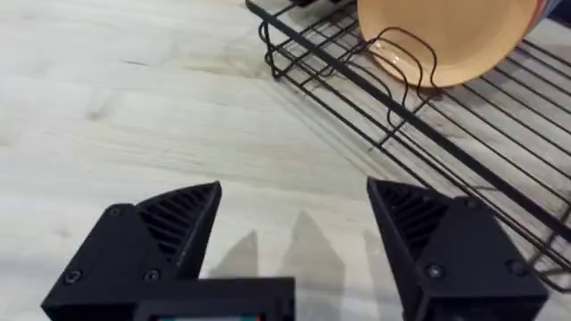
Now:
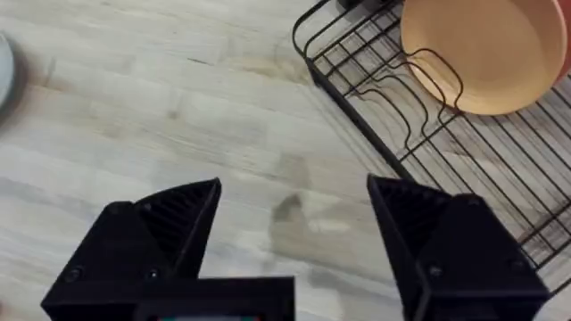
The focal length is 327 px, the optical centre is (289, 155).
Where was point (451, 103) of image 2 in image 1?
[427, 82]
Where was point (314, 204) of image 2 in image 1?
[284, 206]
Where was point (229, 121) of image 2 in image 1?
[170, 119]
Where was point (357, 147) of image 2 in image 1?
[330, 136]
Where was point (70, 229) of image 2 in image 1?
out of view
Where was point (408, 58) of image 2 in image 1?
[370, 47]
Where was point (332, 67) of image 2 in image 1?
[291, 62]
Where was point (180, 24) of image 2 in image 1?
[118, 32]
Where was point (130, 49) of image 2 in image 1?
[52, 55]
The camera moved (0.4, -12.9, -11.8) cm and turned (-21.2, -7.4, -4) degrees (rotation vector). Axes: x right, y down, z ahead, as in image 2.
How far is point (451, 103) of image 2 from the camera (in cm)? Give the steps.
Match in image 1: (427, 82)
Lens distortion: small
Without the rotation = (427, 82) rotated by (21.2, 7.4, 4) degrees = (522, -61)
Shift in y = -61 − 103 = -164 px
Pixels from centre = -61 − 155 = -216 px
Depth = (focal length × move down − pixels from centre × move ahead) / shift = (327 × (-12.9) − (-216) × (-11.8)) / (-164) = (-4218.3 − 2548.8) / (-164) = -6767.1 / (-164) = 41.3 cm
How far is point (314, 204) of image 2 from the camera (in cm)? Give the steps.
Match in image 1: (284, 206)
Lens distortion: small
Without the rotation = (284, 206) rotated by (21.2, 7.4, 4) degrees = (328, 84)
Shift in y = 84 − 204 = -120 px
Pixels from centre = 84 − 155 = -71 px
Depth = (focal length × move down − pixels from centre × move ahead) / shift = (327 × (-12.9) − (-71) × (-11.8)) / (-120) = (-4218.3 − 837.8) / (-120) = -5056.1 / (-120) = 42.1 cm
